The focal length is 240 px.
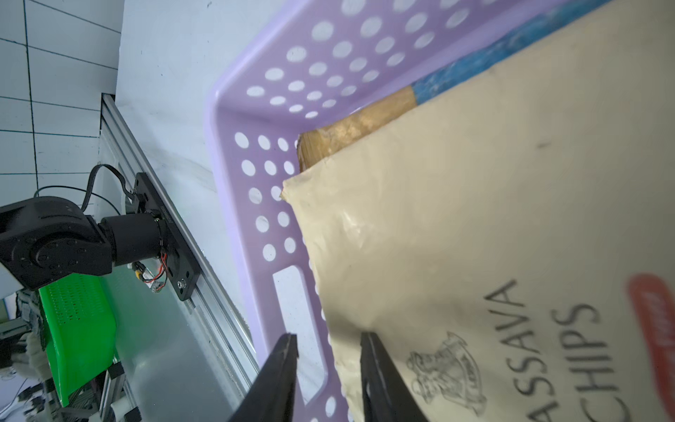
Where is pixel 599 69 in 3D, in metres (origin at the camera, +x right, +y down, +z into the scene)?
(0.073, -0.036, 0.063)

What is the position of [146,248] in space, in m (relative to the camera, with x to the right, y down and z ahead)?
(-0.252, 0.049, 0.328)

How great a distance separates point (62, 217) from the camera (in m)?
0.255

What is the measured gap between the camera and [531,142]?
0.234 ft

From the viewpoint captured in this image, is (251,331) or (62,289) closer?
(251,331)

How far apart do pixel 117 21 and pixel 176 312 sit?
47.1 cm

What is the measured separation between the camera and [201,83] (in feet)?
0.887

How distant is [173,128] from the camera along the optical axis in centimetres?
31.7

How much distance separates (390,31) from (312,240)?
0.096 metres

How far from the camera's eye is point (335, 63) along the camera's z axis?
4.66 inches

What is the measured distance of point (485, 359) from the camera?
0.082 m

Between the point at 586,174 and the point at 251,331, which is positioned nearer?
the point at 586,174

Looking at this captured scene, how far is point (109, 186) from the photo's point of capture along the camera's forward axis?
48.0cm

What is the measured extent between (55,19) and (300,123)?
0.493 meters

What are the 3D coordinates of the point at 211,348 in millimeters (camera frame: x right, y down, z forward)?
(-159, 174, 320)

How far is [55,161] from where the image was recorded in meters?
0.469

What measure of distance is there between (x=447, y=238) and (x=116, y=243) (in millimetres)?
375

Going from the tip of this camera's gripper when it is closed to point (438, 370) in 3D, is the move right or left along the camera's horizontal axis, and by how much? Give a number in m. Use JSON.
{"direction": "right", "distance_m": 0.041}

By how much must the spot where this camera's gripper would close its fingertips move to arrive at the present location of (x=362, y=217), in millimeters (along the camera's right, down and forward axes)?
(14, -48, 3)

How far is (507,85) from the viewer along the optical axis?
74 millimetres

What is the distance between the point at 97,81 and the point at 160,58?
0.774 feet

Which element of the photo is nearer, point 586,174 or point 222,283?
point 586,174

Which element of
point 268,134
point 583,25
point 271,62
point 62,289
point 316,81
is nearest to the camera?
point 583,25

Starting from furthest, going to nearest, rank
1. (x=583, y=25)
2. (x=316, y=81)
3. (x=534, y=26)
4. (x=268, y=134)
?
1. (x=268, y=134)
2. (x=316, y=81)
3. (x=534, y=26)
4. (x=583, y=25)

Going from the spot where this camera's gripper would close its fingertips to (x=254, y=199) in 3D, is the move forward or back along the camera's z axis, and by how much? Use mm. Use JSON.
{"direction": "forward", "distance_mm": 39}

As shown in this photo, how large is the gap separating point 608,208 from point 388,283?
6.6 centimetres

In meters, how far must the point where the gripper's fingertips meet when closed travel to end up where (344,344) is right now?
0.014
